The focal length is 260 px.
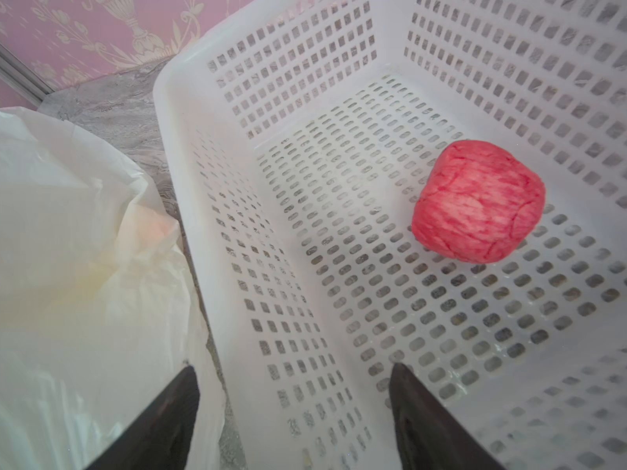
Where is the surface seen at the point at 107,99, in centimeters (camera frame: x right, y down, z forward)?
(-37.5, -23.0, 44.3)

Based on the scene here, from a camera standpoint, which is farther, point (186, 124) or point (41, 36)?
point (41, 36)

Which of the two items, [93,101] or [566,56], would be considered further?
[93,101]

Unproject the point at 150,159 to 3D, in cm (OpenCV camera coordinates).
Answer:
(-22.5, -9.7, 34.3)

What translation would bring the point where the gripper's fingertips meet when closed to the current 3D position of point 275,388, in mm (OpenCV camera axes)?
(-7, 11, 15)

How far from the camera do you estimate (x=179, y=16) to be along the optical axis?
42.6cm

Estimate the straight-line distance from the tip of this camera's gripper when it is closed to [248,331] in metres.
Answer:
0.03

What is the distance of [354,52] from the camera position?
0.915 feet

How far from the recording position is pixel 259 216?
0.729 ft

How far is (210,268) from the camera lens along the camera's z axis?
12.7 cm

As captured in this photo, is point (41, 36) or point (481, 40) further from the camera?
point (41, 36)

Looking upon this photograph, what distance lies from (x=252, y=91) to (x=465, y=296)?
0.813 ft

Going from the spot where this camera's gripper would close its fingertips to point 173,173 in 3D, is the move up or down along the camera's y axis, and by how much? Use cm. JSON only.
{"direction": "up", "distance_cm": 8.5}

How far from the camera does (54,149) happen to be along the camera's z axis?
0.632 ft

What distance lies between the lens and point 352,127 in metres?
0.27

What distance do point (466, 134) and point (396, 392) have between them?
223 mm

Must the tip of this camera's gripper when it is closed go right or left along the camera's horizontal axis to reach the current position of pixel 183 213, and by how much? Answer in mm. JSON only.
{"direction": "left", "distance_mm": 66}

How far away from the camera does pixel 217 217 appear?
0.511 ft

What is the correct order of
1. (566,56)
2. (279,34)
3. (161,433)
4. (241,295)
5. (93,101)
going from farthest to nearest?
(93,101) > (279,34) > (566,56) > (241,295) > (161,433)

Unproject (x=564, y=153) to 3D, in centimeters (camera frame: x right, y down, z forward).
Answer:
(17.1, -5.3, 19.6)

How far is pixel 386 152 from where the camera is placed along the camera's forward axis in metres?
0.25

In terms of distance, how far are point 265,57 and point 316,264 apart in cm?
18.8

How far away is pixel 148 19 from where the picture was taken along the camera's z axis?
429 mm

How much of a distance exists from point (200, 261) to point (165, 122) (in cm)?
11.7

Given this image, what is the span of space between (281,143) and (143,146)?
22.3cm

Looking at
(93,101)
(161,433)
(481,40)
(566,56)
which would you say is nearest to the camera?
(161,433)

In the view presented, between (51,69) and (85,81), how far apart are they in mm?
63
